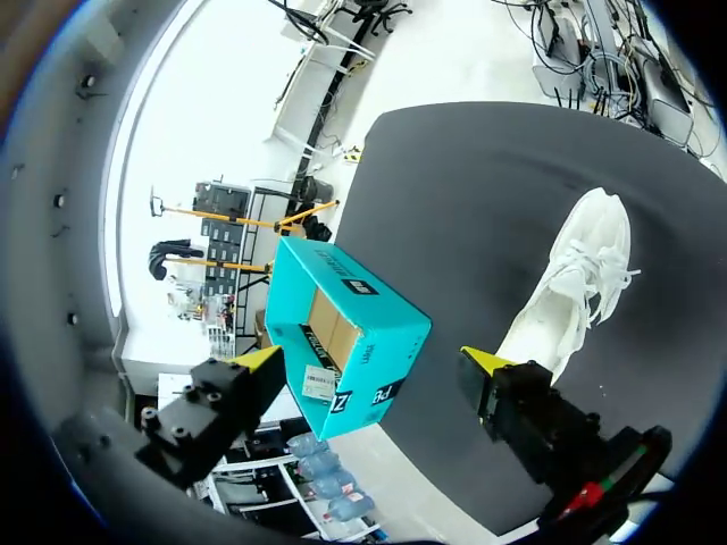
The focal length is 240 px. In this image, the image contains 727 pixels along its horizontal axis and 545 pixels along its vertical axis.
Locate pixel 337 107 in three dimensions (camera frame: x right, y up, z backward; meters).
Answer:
(-0.389, 1.991, -2.494)

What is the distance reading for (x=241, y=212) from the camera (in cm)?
230.1

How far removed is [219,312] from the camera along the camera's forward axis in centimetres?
281.9

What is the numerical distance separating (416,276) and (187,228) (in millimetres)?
2934

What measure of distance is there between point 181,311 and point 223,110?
2.802 m

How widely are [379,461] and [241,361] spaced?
2090mm

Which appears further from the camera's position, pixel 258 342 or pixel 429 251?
pixel 258 342

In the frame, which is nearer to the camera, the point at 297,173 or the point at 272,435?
the point at 272,435

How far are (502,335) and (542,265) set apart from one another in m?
0.114

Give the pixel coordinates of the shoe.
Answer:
(575,284)

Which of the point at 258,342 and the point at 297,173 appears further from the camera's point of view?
the point at 258,342

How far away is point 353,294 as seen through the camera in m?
0.392

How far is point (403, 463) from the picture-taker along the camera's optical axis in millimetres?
1293

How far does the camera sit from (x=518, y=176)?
0.935ft

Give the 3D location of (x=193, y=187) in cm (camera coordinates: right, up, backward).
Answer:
(-209.0, 94.0, -217.4)

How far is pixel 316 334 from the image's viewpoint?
701mm

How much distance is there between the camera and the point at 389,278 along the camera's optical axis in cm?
49.0

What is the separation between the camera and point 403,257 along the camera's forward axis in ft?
1.514

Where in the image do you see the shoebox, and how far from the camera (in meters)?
[340,330], 0.602 meters
